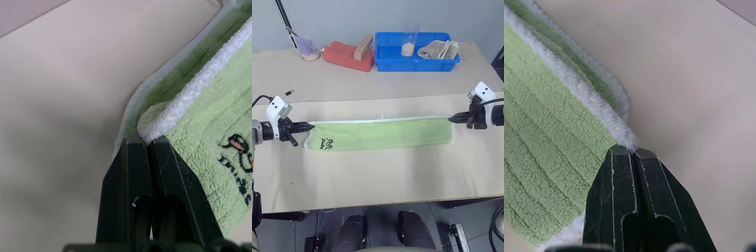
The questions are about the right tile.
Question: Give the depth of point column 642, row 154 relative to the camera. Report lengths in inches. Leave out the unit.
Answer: 3.3

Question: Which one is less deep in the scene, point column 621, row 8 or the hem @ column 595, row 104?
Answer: hem @ column 595, row 104

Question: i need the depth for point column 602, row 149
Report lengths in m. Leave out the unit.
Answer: 0.109

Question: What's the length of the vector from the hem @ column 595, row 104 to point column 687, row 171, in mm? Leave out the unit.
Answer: 82

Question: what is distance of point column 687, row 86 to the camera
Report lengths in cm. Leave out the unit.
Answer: 17.7

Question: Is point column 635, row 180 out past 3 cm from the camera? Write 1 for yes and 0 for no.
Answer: 1

